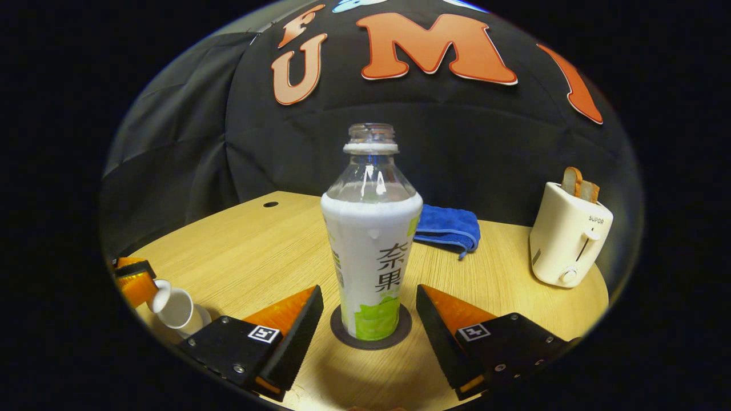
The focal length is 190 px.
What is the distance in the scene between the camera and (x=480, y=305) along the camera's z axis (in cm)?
16.3

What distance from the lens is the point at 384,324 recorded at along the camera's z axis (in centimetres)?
12.4

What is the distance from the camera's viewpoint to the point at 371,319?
4.61 inches

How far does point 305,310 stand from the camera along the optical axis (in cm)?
9.8

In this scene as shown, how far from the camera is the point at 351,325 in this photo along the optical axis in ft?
0.426

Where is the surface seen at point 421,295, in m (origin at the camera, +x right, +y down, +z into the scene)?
(0.045, 0.080, 0.130)

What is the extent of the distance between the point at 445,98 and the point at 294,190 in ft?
1.793

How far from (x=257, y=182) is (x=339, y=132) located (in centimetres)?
47.4

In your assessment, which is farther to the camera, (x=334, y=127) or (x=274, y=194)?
(x=274, y=194)

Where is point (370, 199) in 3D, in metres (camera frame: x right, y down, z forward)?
(0.002, -0.006, 0.084)

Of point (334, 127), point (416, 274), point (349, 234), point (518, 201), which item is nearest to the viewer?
point (349, 234)

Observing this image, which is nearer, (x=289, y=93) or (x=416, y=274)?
(x=416, y=274)

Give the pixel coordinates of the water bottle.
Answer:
[371, 251]

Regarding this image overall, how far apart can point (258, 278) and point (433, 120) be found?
436 mm

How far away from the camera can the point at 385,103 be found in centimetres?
32.4

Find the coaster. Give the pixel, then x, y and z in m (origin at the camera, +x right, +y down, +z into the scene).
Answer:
(371,341), at (0.004, 0.143, 0.132)

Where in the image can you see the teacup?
(174, 308)

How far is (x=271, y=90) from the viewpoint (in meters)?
0.452

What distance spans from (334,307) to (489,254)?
256mm

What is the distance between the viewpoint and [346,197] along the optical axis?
8.7cm
